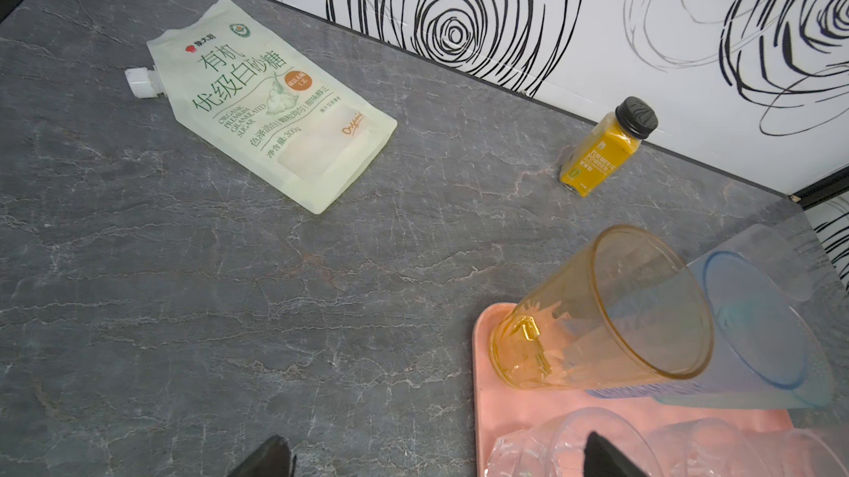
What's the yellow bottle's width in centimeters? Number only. 4.7
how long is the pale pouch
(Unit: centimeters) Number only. 20.8
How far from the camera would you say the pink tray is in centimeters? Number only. 27.6
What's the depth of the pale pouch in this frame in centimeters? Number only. 30.2
